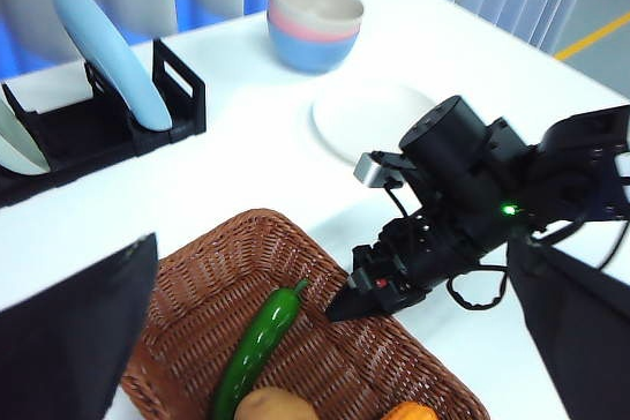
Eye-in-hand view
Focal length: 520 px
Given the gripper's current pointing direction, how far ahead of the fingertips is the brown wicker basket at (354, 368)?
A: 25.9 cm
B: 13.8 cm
A
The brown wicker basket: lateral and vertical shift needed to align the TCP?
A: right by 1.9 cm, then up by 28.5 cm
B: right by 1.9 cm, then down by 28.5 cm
B
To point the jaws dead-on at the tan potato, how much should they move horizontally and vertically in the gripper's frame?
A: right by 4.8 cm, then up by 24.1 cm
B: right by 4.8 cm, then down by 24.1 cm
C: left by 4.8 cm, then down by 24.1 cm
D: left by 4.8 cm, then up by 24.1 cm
C
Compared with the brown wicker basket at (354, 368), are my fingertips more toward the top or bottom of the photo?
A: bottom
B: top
B
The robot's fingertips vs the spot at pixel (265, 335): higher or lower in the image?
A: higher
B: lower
A
